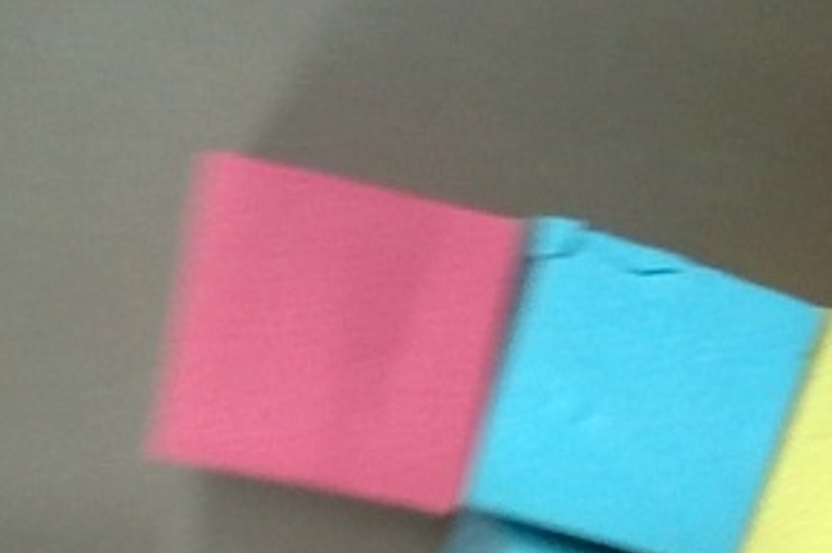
Which way should the wrist shift in the image, right or left, to go from hovering above the pink block @ x=338, y=306 to hovering above the blue block @ x=652, y=370? Answer in JSON. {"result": "right"}
Pushing the blue block @ x=652, y=370 over toward the pink block @ x=338, y=306: left or right, camera view? Answer in JSON. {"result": "left"}
